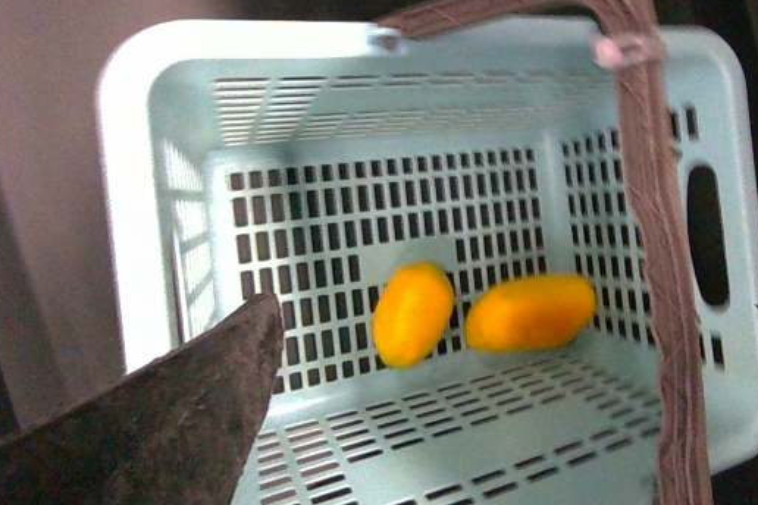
[request] Would the gripper have to move left or right to meet the elongated yellow mango near <539, 311>? Reply in plain English.
[reply] Measured against the claw, the elongated yellow mango near <539, 311> lies right.
[request] Along the direction of approach, how far does the elongated yellow mango near <539, 311> lie ahead of the tips? Reply in plain English.
[reply] The remaining forward travel before the fingers are even with the elongated yellow mango near <539, 311> is 289 mm.
[request] Project the fingertip-to-handle near <617, 0> vector onto the approach axis: how long is it? Reply in plain English.
[reply] Along the tool axis, the handle near <617, 0> sits beyond the tool tip by 157 mm.
[request] How far does the handle near <617, 0> sit to either side of the jaws? Reply in plain English.
[reply] The sideways correction needed to align the end effector with the handle near <617, 0> is 53 mm right.
